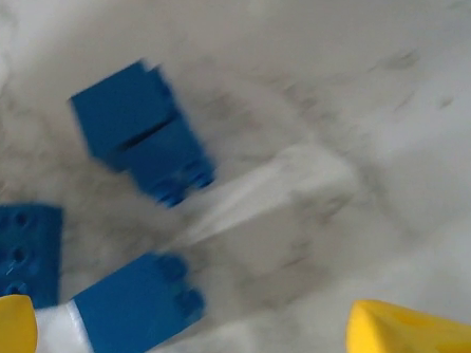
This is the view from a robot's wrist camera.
If this photo were flipped vertically, top to bottom, would the small blue plastic brick at (18, 257) be on the right or left side of the blue lego at (136, 129)?
a) left
b) right
-> a) left
If the aim is to nudge the blue lego at (136, 129) so it ends up nearer the small blue plastic brick at (18, 257), should the gripper contact the blue lego at (136, 129) on its right or left side from the camera's perspective?
a) left
b) right
-> b) right
Going from the bottom of the image toward the top, which do you get to later: the small blue plastic brick at (18, 257) or the blue lego at (136, 129)?
a) the blue lego
b) the small blue plastic brick
-> a) the blue lego
